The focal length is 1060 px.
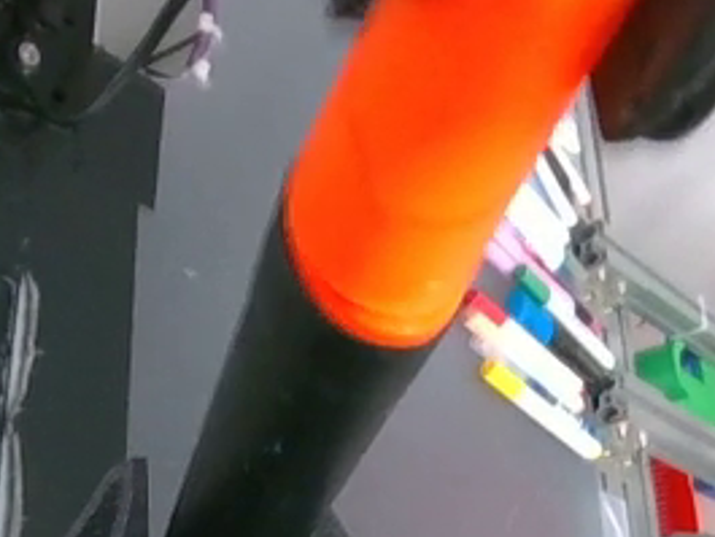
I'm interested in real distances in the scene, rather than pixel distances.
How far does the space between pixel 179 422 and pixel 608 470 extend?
1.231 ft

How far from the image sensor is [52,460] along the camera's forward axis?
1.217 ft

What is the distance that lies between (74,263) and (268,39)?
21.1 cm

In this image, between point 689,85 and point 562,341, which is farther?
point 562,341

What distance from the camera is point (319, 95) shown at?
0.593 meters

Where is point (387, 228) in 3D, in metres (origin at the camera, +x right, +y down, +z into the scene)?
(0.002, -0.003, 0.075)

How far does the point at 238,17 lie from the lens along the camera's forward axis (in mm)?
559

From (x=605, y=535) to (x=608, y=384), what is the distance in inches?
4.01

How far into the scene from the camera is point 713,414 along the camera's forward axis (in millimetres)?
894

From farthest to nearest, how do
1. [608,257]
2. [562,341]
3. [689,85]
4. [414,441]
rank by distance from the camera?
[608,257], [562,341], [414,441], [689,85]

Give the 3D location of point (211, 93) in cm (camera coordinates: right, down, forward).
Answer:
(-7.2, -8.5, 52.1)

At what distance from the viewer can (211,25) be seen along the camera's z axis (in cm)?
52.8

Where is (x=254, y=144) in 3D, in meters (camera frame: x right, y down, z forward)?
(-0.052, -0.061, 0.533)

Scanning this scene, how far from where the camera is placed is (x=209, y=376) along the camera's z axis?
17.83 inches

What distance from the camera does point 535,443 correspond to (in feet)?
2.141

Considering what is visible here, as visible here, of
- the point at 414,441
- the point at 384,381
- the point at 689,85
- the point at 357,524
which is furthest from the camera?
the point at 414,441

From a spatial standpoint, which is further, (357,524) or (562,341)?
(562,341)

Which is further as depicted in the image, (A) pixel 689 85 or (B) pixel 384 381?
(B) pixel 384 381

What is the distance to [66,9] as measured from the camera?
1.467 ft

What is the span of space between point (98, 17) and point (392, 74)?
0.433m

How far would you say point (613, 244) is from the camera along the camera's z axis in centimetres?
78.9

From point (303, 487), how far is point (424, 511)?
460mm
